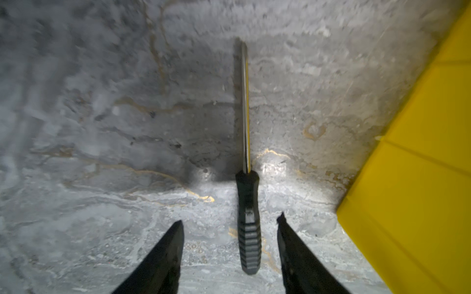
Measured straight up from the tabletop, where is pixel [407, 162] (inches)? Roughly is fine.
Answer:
1 inch.
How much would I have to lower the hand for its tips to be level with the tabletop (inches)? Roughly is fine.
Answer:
1 inch.
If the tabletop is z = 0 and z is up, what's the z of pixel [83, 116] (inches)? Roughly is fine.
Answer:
0 inches.
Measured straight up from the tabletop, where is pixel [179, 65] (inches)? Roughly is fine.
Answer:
0 inches.
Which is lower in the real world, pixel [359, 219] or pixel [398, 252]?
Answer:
Pixel [359, 219].
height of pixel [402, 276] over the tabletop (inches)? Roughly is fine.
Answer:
2 inches.
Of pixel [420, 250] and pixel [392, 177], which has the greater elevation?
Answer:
Pixel [420, 250].
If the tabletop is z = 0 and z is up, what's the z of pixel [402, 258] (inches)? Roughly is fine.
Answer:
2 inches.
